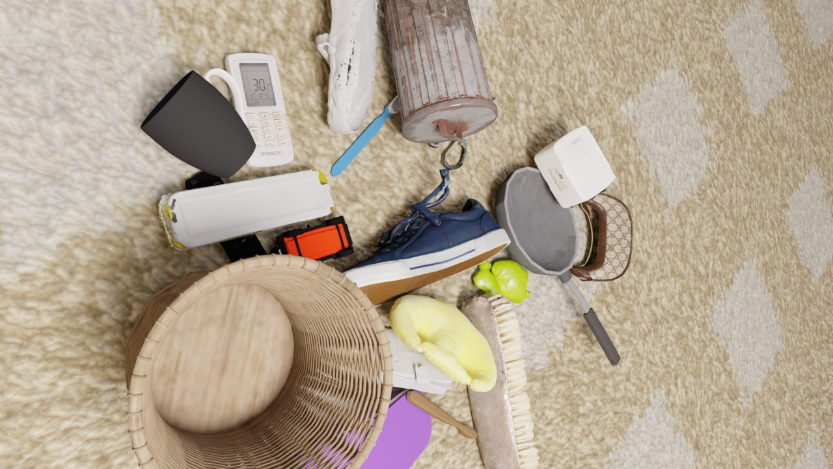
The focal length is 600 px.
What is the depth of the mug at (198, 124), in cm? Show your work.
Edge pixels: (164, 96), (245, 164)
Actual span parallel to the image plane: about 11.7 cm
Span in pixels = sqrt((245 - 164)^2 + (164 - 96)^2) = 106 px
Distance = focal length * actual span / span in pixels = 600 * 11.7 / 106 = 66.2 cm
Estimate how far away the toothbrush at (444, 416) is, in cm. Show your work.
Edge pixels: (406, 392), (476, 437)
Actual span parallel to the image plane: about 11.3 cm
Span in pixels = sqrt((476 - 406)^2 + (437 - 392)^2) = 83 px
Distance = focal length * actual span / span in pixels = 600 * 11.3 / 83 = 81.7 cm
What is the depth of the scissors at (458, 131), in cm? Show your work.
Edge pixels: (492, 99), (444, 167)
Actual span parallel to the image plane: about 12.9 cm
Span in pixels = sqrt((492 - 444)^2 + (167 - 99)^2) = 83 px
Distance = focal length * actual span / span in pixels = 600 * 12.9 / 83 = 93.3 cm
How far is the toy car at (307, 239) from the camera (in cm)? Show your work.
Edge pixels: (271, 253), (349, 230)
Actual span parallel to the image plane: about 9.9 cm
Span in pixels = sqrt((349 - 271)^2 + (253 - 230)^2) = 81 px
Distance = focal length * actual span / span in pixels = 600 * 9.9 / 81 = 73.3 cm
